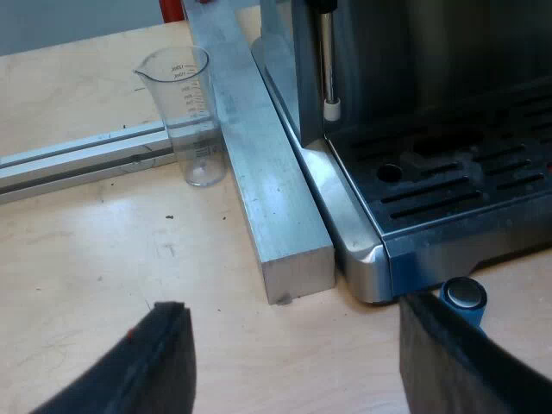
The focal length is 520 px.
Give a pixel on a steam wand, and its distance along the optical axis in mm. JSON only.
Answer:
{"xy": [329, 59], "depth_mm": 367}

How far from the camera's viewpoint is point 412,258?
1.135 ft

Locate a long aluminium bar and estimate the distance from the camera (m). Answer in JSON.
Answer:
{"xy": [259, 172], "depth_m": 0.409}

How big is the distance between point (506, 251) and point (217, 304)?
211mm

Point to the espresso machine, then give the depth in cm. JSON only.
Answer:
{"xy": [431, 129], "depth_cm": 41.6}

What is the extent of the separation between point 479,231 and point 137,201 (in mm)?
292

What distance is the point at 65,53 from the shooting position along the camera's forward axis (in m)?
0.669

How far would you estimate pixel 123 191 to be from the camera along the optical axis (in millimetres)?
486

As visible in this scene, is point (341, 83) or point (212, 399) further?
point (341, 83)

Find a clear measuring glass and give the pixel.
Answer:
(191,112)

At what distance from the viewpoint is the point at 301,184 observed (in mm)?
396

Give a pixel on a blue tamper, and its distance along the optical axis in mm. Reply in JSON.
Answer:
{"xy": [464, 299], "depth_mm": 295}

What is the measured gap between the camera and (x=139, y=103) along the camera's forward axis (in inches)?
22.74

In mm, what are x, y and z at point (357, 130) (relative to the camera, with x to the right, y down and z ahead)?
(60, -72, 421)

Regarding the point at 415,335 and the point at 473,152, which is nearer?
the point at 415,335

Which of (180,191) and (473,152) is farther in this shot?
(180,191)

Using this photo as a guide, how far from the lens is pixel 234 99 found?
479 millimetres

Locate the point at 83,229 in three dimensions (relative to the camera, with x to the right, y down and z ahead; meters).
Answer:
(-0.174, 0.009, 0.458)

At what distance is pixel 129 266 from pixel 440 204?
246mm

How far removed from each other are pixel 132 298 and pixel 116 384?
336 mm

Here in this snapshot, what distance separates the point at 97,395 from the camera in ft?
0.257

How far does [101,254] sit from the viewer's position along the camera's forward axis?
437mm
